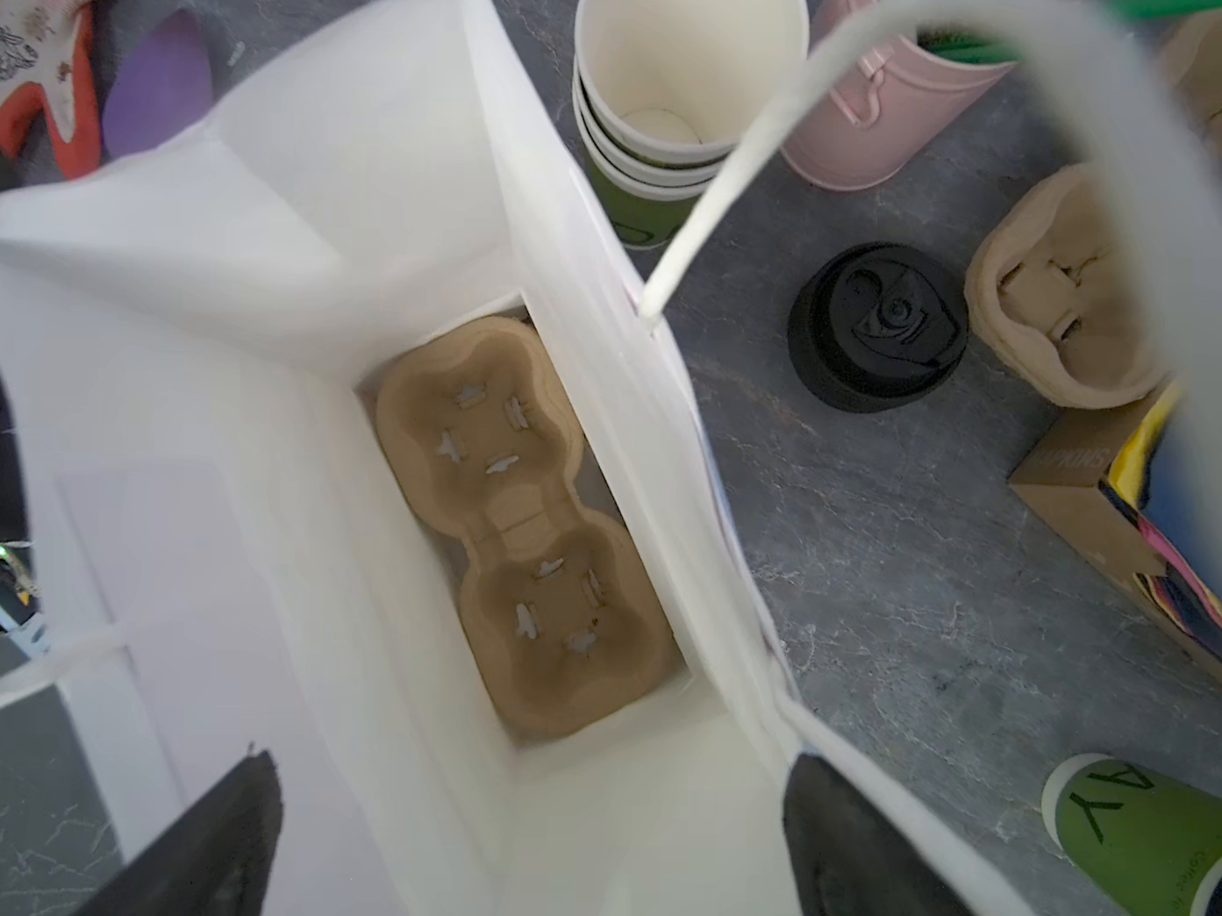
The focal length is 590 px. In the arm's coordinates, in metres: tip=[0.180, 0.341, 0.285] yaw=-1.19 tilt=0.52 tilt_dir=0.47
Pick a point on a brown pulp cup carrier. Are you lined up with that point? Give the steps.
Brown pulp cup carrier: pixel (482, 439)
Going straight down, the gripper lands at: (546, 570)
Offset right in the image ≈ -0.038 m
Offset up in the image ≈ 0.072 m
Image right, in the arm's axes = (cos(yaw), sin(yaw)) = (cos(-1.19), sin(-1.19)) = (0.372, -0.928)
Image up, in the arm's axes = (-sin(yaw), cos(yaw)) = (0.928, 0.372)
Move = offset right × image right + offset up × image up = -0.038 × (0.372, -0.928) + 0.072 × (0.928, 0.372) = (0.053, 0.062) m
Goal = tip + move = (0.180, 0.341) + (0.053, 0.062) = (0.233, 0.403) m
Length of the move = √(0.053² + 0.062²) = 0.082 m
Lined up (within 0.02 m)? 0.082 ≥ 0.02, so no
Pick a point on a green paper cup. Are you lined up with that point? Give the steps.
Green paper cup: pixel (1196, 862)
Going straight down, the gripper lands at: (546, 570)
Offset right in the image ≈ 0.290 m
Offset up in the image ≈ -0.114 m
Image right, in the arm's axes = (cos(yaw), sin(yaw)) = (cos(-1.19), sin(-1.19)) = (0.372, -0.928)
Image up, in the arm's axes = (-sin(yaw), cos(yaw)) = (0.928, 0.372)
Move = offset right × image right + offset up × image up = 0.290 × (0.372, -0.928) + (-0.114) × (0.928, 0.372) = (0.002, -0.312) m
Goal = tip + move = (0.180, 0.341) + (0.002, -0.312) = (0.182, 0.029) m
Length of the move = √(0.002² + (-0.312)²) = 0.312 m
Lined up (within 0.02 m)? 0.312 ≥ 0.02, so no
